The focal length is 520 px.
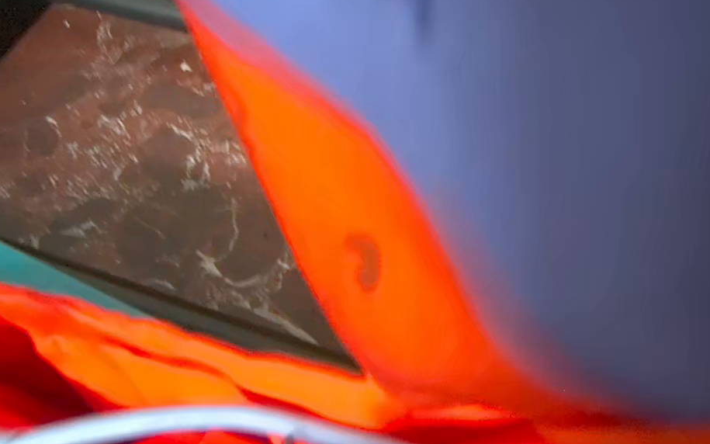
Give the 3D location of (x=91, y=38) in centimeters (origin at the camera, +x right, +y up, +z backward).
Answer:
(-17.4, 11.8, -38.7)

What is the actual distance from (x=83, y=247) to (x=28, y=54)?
15.8cm

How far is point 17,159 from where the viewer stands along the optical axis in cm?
34.9

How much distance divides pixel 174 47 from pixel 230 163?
0.103 meters

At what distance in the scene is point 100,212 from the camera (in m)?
0.321

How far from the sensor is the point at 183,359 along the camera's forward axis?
0.160m

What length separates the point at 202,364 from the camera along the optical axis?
0.159 metres

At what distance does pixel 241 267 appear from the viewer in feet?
0.946

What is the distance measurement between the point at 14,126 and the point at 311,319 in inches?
9.03

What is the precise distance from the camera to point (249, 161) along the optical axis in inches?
12.49

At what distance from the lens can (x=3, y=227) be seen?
329 millimetres

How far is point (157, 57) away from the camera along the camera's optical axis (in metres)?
0.368

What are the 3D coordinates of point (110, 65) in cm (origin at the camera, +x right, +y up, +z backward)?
(-15.4, 9.7, -37.1)

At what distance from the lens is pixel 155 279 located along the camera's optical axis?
29.5cm

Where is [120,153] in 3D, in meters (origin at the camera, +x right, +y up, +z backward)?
(-0.133, 0.039, -0.337)
